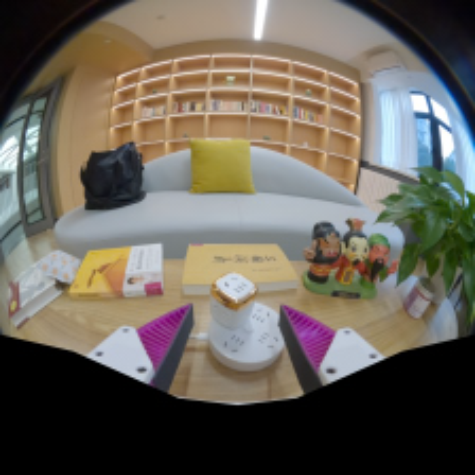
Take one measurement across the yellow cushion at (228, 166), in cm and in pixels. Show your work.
Physical size ≈ 35.5 cm
Opposite edges: (191, 166), (249, 166)
Size in pixels = 249 - 191 = 58 px
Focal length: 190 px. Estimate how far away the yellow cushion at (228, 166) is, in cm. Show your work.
Depth = focal length * physical size / size in pixels = 190 * 35.5 / 58 = 116.3 cm
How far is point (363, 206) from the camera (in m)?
1.155
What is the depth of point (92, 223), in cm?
63.7
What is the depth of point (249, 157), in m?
1.127
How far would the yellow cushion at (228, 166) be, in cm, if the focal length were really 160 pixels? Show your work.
Depth = focal length * physical size / size in pixels = 160 * 35.5 / 58 = 97.9 cm
